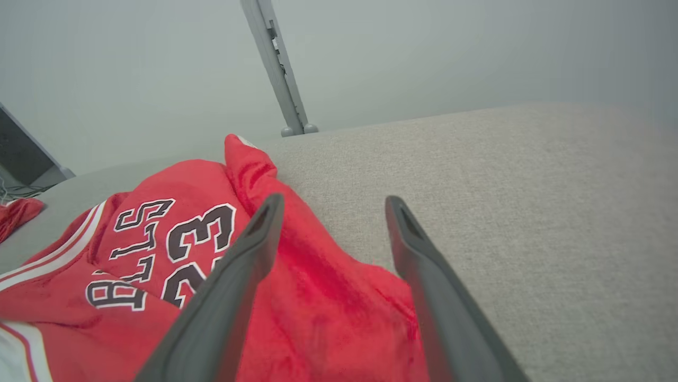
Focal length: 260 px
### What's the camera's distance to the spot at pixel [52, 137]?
89.1 cm

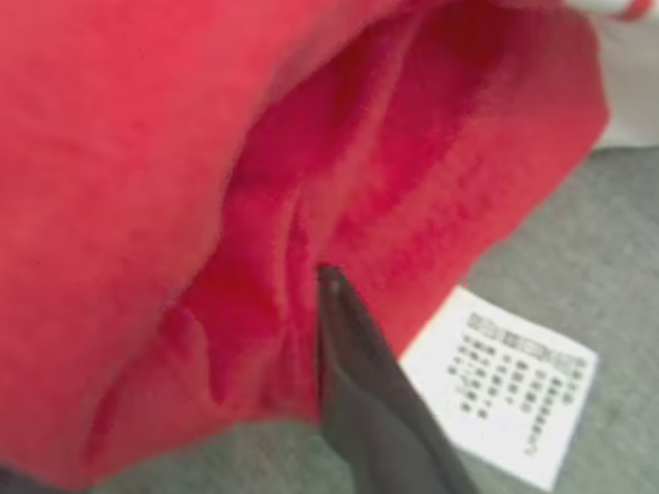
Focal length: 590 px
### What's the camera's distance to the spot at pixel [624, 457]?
11.6 cm

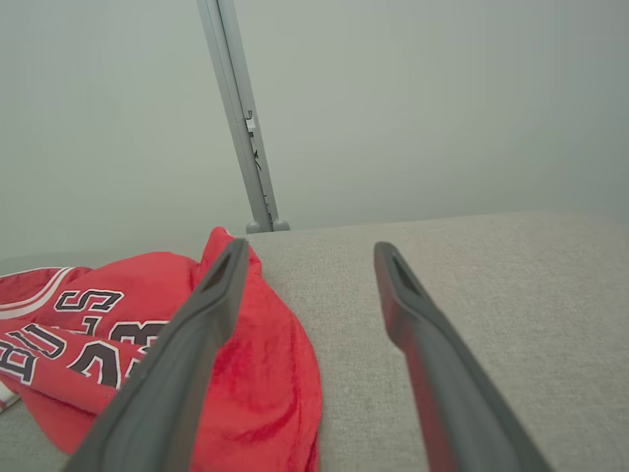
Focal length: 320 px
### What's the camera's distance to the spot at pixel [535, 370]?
21.6 cm

